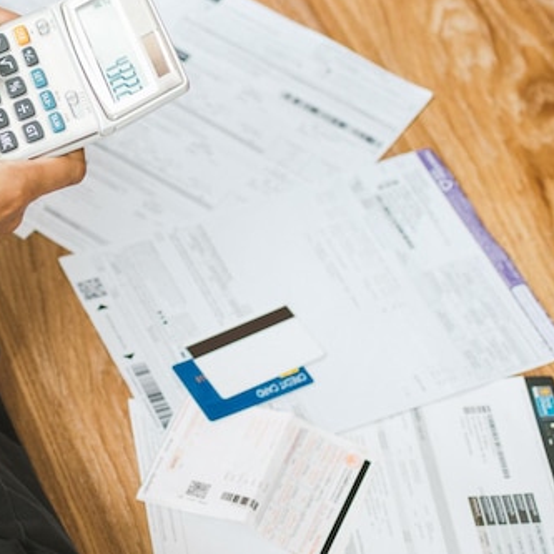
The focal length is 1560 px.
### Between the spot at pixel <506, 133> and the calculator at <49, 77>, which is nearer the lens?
The calculator at <49, 77>

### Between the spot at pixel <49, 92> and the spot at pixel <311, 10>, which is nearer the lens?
The spot at pixel <49, 92>

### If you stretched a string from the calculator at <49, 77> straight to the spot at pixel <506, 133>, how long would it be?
37.2 cm

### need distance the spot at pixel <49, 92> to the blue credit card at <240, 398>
24.8 cm

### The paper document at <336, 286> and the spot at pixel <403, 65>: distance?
19.4 cm

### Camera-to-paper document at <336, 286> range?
104.5 cm

